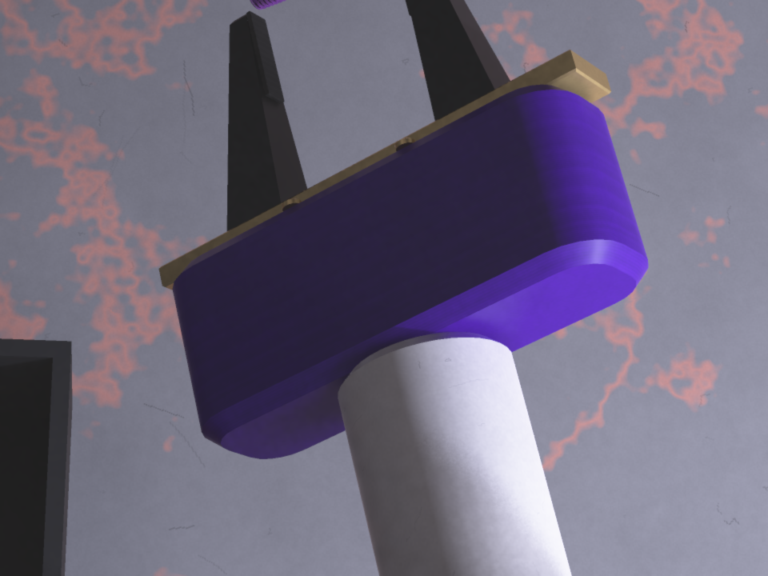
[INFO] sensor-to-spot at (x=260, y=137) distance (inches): 22.8
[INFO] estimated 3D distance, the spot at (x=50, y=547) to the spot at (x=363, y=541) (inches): 5.1
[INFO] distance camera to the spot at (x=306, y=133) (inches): 32.1
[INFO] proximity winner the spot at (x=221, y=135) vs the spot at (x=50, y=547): spot at (x=50, y=547)
